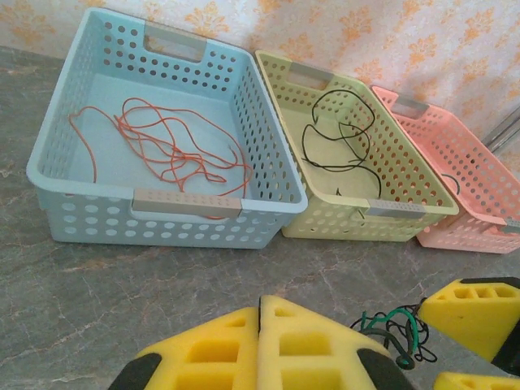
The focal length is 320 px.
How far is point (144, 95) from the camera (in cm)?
43.0
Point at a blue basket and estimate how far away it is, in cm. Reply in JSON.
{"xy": [131, 207], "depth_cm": 23.4}
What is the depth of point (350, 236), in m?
0.380
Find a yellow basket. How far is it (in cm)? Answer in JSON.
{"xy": [366, 211], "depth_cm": 31.6}
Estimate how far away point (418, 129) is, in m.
0.639
